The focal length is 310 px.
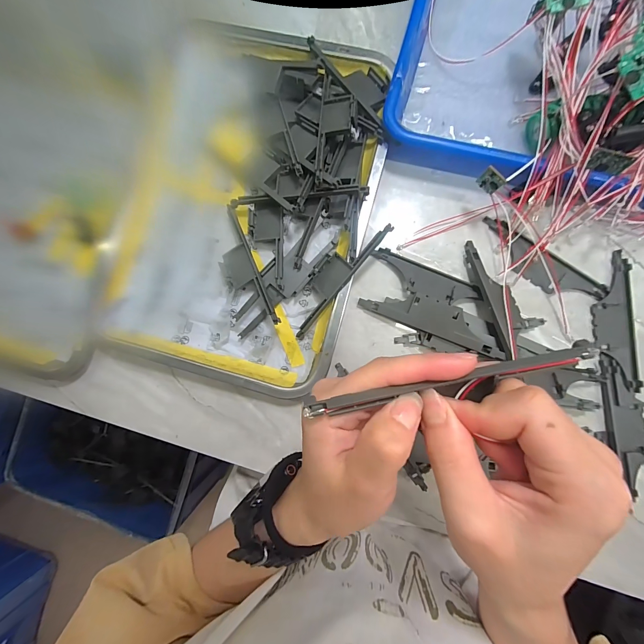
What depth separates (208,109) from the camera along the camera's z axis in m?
0.331

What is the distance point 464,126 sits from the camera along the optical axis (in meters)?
0.294

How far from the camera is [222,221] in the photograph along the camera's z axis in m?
0.327

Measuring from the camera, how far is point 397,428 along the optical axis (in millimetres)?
128

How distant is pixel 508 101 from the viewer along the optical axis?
29.2 cm

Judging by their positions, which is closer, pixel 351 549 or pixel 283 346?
pixel 351 549

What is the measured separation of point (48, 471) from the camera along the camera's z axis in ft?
2.796

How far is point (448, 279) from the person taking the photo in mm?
304

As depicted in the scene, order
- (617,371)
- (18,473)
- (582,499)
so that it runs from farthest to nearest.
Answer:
(18,473), (617,371), (582,499)

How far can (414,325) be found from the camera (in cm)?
29.0

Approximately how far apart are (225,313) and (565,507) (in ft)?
0.966

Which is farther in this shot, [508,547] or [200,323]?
[200,323]

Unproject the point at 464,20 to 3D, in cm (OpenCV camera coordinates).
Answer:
(13.9, -29.5, 29.9)

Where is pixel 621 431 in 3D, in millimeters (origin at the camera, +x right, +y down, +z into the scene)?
(269, 98, 274)

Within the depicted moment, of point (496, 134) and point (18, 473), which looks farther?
point (18, 473)

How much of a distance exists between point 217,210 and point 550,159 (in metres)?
0.315

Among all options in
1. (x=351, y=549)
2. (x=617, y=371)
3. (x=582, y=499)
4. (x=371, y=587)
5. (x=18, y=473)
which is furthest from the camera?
(x=18, y=473)

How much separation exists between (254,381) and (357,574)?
0.173 m

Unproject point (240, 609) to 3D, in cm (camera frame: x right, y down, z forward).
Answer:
(-5.3, 18.6, 19.8)

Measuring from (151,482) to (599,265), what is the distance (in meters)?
1.051

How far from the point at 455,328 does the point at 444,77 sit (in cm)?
24.4

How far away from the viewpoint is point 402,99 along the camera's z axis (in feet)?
0.960

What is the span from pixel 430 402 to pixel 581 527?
2.49 inches
